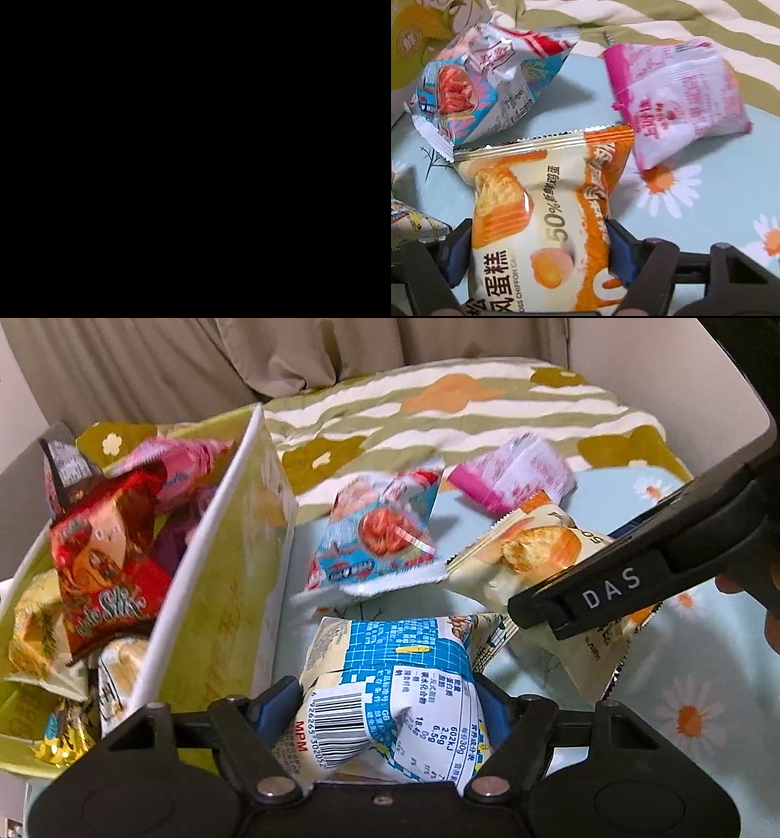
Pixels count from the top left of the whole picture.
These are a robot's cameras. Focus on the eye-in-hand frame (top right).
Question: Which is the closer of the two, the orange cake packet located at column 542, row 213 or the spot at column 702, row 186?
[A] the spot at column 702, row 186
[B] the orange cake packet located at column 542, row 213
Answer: B

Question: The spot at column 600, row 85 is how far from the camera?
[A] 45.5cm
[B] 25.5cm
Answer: B

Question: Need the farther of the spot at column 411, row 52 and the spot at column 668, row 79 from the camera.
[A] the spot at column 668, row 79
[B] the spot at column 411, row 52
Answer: B

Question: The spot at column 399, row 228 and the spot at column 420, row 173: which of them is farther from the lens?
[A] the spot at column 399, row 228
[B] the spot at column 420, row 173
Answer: B

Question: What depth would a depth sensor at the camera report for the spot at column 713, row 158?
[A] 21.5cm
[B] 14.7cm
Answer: A

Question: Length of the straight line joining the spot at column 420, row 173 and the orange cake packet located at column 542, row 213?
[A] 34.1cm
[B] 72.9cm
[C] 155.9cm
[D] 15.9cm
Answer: D

